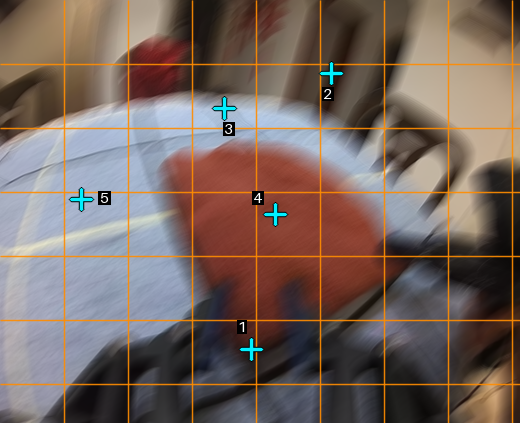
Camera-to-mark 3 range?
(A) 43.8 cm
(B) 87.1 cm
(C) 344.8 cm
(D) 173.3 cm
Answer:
(A)
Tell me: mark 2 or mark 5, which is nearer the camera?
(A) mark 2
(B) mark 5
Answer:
(B)
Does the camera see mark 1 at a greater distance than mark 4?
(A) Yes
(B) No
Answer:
(B)
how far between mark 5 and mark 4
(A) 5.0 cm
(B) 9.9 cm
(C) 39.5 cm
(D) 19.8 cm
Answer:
(D)
